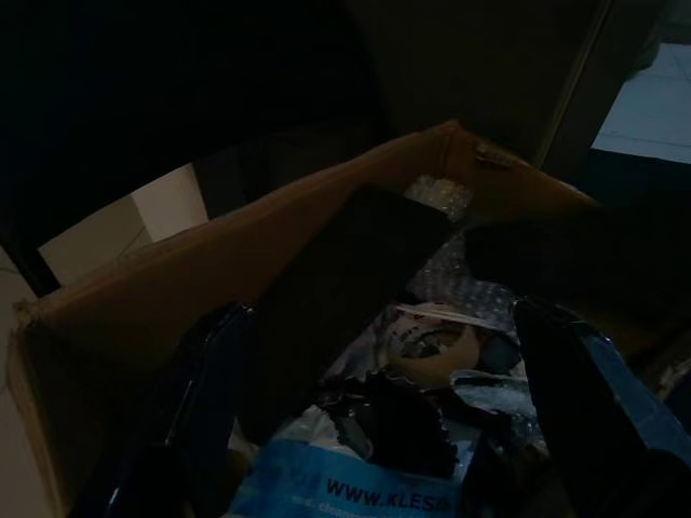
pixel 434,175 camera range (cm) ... 54.6
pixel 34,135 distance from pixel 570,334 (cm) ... 45.2
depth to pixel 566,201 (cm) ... 44.0
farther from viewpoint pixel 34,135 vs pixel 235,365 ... pixel 34,135
